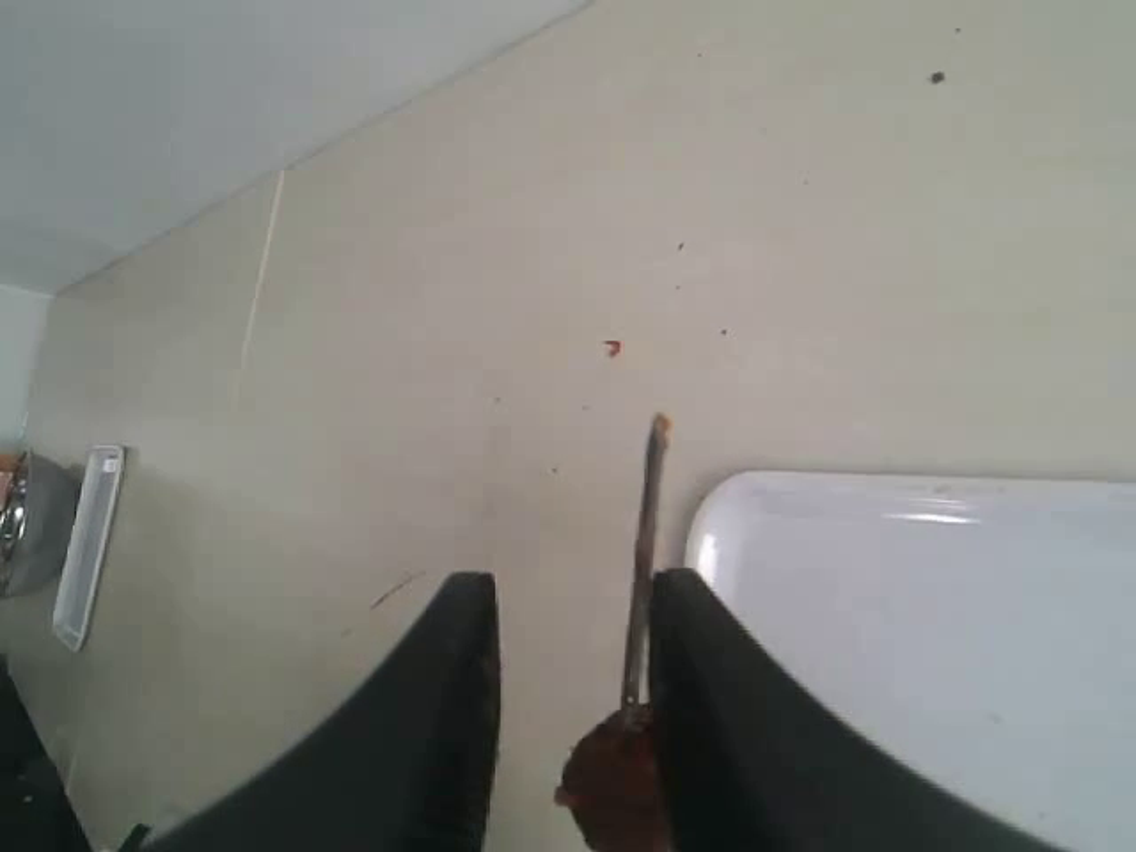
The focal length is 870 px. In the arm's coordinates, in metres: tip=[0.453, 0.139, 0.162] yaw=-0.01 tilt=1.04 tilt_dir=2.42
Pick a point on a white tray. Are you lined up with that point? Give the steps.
White tray: pixel (955, 613)
Going straight down, the gripper lands at: (1112, 630)
Gap right in the image ≈ -0.043 m
Gap up in the image ≈ 0.004 m
Image right, in the arm's axes = (cos(yaw), sin(yaw)) = (cos(-0.01), sin(-0.01)) = (1.000, -0.010)
Image up, in the arm's axes = (-sin(yaw), cos(yaw)) = (0.010, 1.000)
Move = gap right * image right + gap up * image up = -0.043 * (1.000, -0.010) + 0.004 * (0.010, 1.000) = (-0.043, 0.004) m
Goal = tip + move = (0.453, 0.139) + (-0.043, 0.004) = (0.410, 0.143) m
Distance to move = sqrt((-0.043)^2 + 0.004^2) = 0.043 m
Lined up (within 0.02 m)? 0.043 >= 0.02, so no
